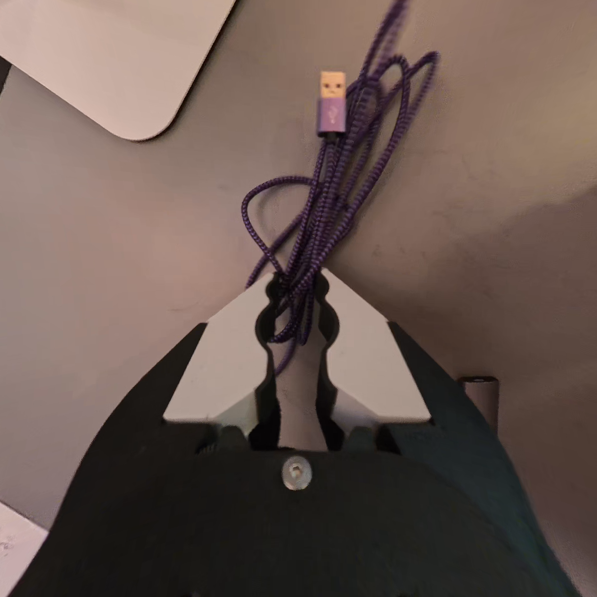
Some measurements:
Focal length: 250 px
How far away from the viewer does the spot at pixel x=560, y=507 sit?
approx. 176 millimetres

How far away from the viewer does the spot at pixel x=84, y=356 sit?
approx. 183 millimetres

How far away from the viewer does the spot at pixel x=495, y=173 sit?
approx. 149 millimetres

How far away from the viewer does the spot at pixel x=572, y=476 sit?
approx. 172 millimetres

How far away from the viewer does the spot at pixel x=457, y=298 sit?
approx. 161 millimetres

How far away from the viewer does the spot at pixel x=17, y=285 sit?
approx. 178 millimetres

